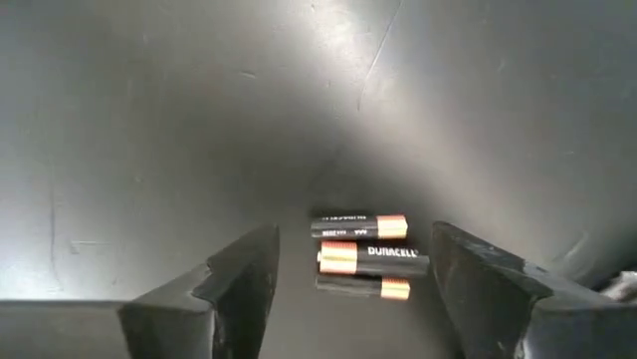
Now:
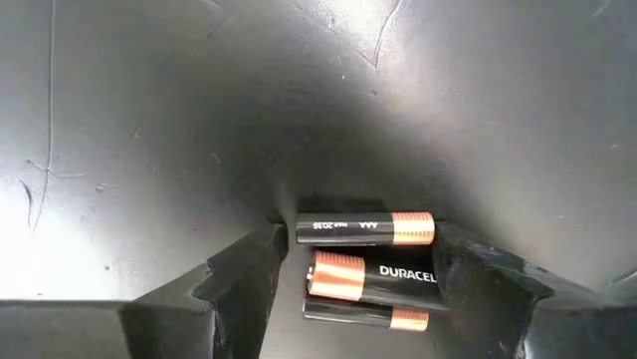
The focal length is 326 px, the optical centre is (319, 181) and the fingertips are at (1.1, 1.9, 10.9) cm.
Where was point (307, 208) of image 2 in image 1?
[315, 214]
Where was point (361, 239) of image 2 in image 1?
[355, 234]
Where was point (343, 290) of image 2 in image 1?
[343, 267]
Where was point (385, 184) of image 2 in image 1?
[370, 195]
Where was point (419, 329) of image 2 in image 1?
[404, 297]
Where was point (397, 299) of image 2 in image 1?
[384, 269]
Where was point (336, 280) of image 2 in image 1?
[338, 260]
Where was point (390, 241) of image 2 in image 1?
[376, 235]
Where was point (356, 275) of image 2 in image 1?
[352, 256]
